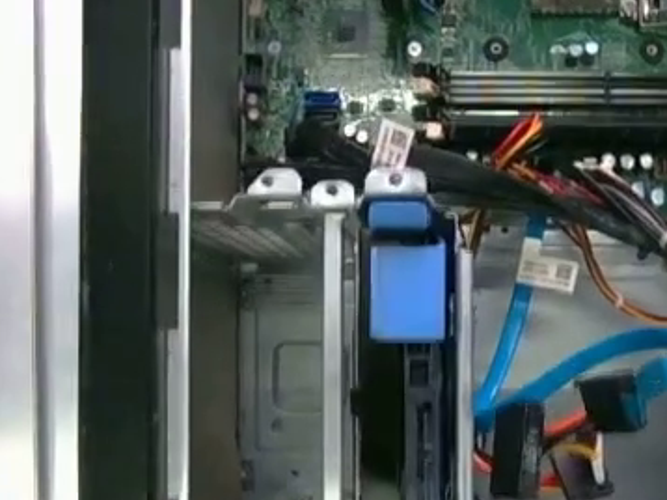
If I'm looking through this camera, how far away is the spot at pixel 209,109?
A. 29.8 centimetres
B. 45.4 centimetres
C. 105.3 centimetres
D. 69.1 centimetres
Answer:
A. 29.8 centimetres
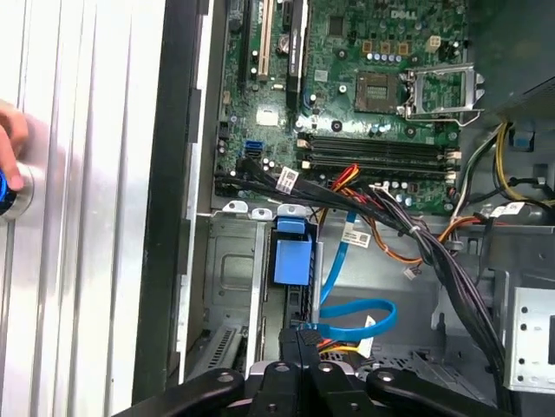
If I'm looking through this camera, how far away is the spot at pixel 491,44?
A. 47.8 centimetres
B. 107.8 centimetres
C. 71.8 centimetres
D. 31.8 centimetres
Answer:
D. 31.8 centimetres
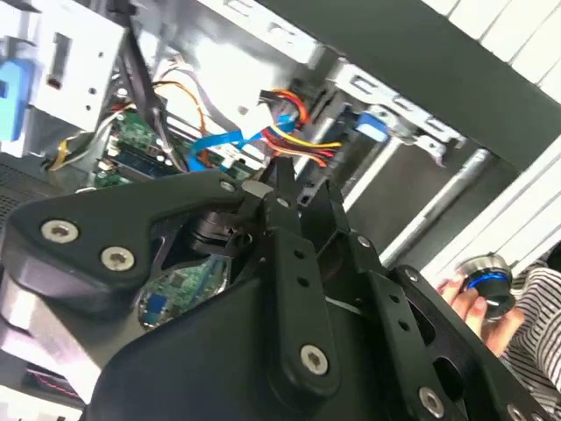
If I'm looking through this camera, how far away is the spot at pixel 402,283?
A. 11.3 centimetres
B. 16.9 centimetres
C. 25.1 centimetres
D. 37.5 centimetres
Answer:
A. 11.3 centimetres
